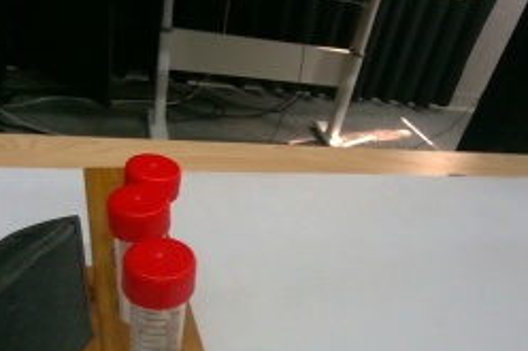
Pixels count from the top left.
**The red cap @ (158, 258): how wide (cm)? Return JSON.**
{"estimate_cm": 2.0}

